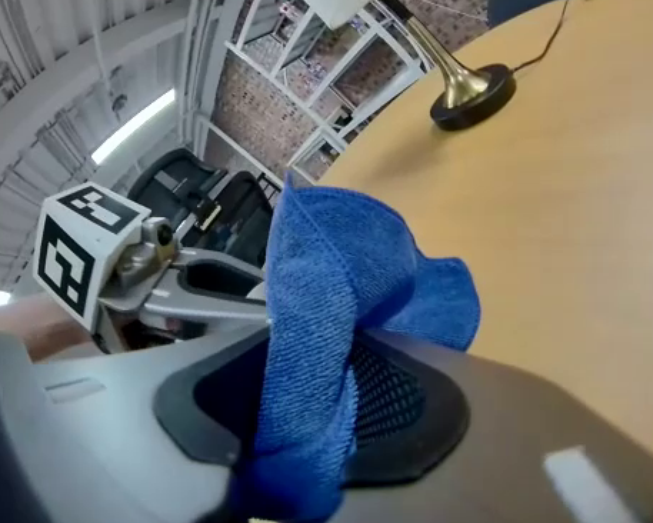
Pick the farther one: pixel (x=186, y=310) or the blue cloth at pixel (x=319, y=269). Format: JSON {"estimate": "pixel (x=186, y=310)"}
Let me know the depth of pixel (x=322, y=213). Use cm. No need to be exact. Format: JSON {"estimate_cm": 10}
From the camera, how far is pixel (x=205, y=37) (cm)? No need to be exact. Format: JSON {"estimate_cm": 144}
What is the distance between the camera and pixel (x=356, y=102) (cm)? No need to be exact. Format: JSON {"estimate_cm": 195}
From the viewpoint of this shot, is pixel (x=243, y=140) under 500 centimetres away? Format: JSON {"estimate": true}
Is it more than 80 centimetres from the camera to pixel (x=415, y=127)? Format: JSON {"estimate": false}
